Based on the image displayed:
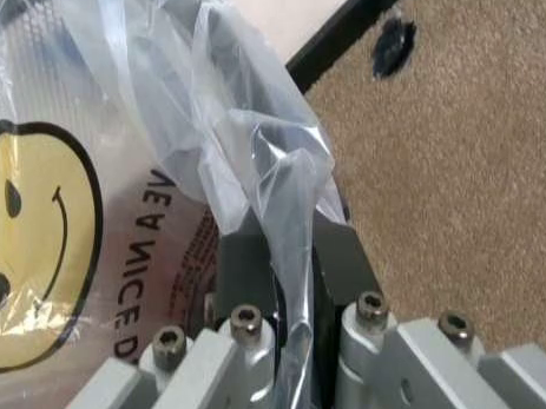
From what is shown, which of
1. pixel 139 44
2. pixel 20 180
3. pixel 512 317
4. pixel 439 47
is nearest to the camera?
pixel 139 44

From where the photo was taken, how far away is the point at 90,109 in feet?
0.543

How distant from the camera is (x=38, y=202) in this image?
0.179m

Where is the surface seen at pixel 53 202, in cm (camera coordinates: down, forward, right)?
(-0.1, 18.2, -11.0)

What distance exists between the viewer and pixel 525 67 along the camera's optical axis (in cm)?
39.3

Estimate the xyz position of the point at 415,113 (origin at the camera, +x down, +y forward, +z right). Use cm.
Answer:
(-7.6, 44.6, 15.8)

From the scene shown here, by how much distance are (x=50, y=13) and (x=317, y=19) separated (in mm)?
371

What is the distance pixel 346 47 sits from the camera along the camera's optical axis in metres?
0.503

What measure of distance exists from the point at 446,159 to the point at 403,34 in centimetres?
12.7

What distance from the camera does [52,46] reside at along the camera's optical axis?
0.149m

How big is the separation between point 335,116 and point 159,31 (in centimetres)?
40.3

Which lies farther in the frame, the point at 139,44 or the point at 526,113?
the point at 526,113

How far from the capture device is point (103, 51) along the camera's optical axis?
13.5 cm

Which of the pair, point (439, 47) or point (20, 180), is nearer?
point (20, 180)

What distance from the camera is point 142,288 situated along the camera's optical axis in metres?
0.205

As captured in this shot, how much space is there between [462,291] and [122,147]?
0.340 meters

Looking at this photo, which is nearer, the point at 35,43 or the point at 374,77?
the point at 35,43

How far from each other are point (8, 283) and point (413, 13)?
457 millimetres

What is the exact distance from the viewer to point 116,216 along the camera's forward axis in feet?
0.629

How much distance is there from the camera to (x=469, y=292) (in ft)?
1.255

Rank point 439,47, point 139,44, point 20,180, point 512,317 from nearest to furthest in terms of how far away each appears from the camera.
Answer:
point 139,44 < point 20,180 < point 512,317 < point 439,47

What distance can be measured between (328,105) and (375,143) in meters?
0.079

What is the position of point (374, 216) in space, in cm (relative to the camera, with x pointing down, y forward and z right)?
(1.1, 45.3, 11.5)
